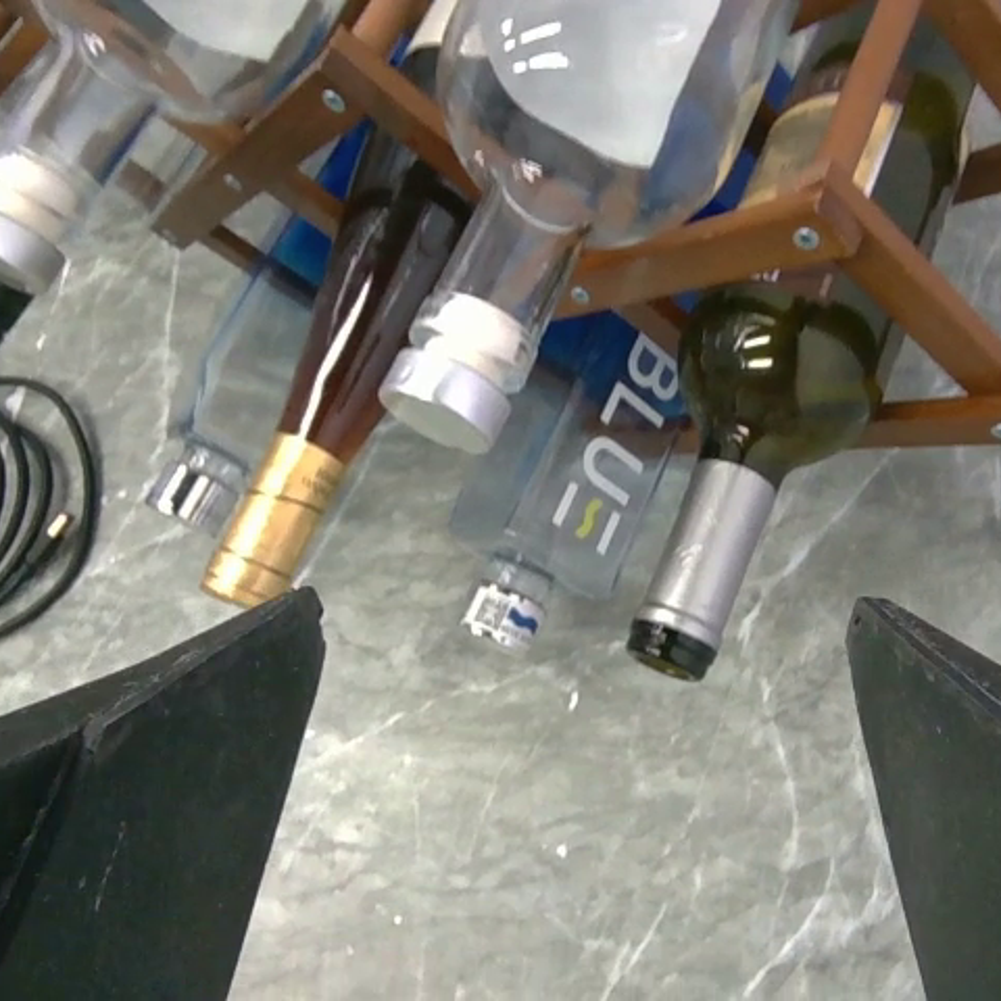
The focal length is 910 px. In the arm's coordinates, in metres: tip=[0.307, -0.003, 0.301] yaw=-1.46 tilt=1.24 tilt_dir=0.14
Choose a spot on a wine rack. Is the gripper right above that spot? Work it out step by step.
Wine rack: pixel (816, 224)
Spot straight below the gripper: (659, 764)
Offset right in the picture ≈ 0.054 m
Offset up in the picture ≈ 0.121 m
Picture right, in the arm's axes = (cos(yaw), sin(yaw)) = (cos(-1.46), sin(-1.46)) = (0.111, -0.994)
Picture up, in the arm's axes = (-sin(yaw), cos(yaw)) = (0.994, 0.111)
Move = offset right · picture right + offset up · picture up = 0.054 · (0.111, -0.994) + 0.121 · (0.994, 0.111) = (0.126, -0.040) m
Target = tip + move = (0.307, -0.003) + (0.126, -0.040) = (0.433, -0.043) m
Length of the move = √(0.126² + (-0.040)²) = 0.132 m
Lined up (within 0.02 m)? 0.132 ≥ 0.02, so no
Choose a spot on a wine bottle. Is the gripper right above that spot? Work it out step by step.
Wine bottle: pixel (785, 338)
Spot straight below the gripper: (659, 764)
Offset right in the picture ≈ 0.051 m
Offset up in the picture ≈ 0.120 m
Picture right, in the arm's axes = (cos(yaw), sin(yaw)) = (cos(-1.46), sin(-1.46)) = (0.111, -0.994)
Picture up, in the arm's axes = (-sin(yaw), cos(yaw)) = (0.994, 0.111)
Move = offset right · picture right + offset up · picture up = 0.051 · (0.111, -0.994) + 0.120 · (0.994, 0.111) = (0.125, -0.037) m
Target = tip + move = (0.307, -0.003) + (0.125, -0.037) = (0.432, -0.040) m
Length of the move = √(0.125² + (-0.037)²) = 0.130 m
Lined up (within 0.02 m)? 0.130 ≥ 0.02, so no
